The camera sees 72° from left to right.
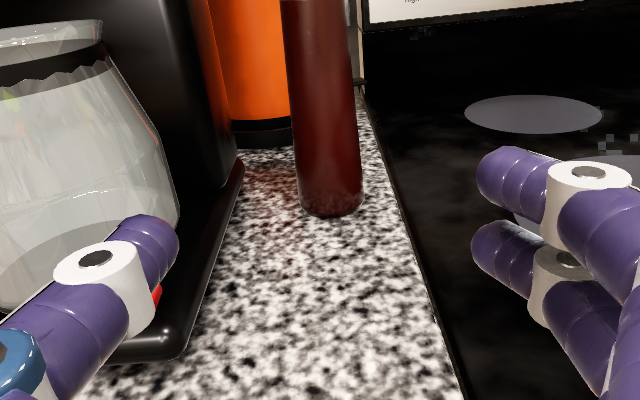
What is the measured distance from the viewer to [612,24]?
0.620 m

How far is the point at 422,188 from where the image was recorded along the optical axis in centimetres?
38.9

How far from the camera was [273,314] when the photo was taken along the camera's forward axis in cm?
26.3

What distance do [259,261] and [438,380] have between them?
148 millimetres

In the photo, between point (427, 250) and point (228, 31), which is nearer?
point (427, 250)

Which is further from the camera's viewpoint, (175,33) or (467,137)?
(467,137)

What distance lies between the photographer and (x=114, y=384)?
0.229m

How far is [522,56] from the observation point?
639 mm

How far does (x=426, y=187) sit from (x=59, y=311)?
33.7cm

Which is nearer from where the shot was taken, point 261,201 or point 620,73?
point 261,201

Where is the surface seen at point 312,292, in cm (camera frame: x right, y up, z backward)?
(-0.5, -5.8, -27.7)

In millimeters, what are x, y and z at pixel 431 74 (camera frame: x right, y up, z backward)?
(164, 184, -650)

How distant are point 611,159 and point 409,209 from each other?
0.660 ft

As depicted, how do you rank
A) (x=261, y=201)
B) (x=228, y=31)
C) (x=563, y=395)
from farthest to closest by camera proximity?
(x=228, y=31) → (x=261, y=201) → (x=563, y=395)

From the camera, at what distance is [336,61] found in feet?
0.996

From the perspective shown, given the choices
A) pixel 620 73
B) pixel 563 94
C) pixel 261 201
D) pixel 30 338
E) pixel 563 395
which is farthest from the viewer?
pixel 620 73

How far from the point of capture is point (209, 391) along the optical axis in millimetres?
219

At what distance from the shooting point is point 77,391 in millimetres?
86

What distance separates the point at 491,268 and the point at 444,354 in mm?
119

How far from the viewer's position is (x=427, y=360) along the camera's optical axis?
0.730 ft

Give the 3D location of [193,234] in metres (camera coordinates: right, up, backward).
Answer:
(-0.085, -0.023, -0.296)

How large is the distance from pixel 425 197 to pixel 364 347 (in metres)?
0.174
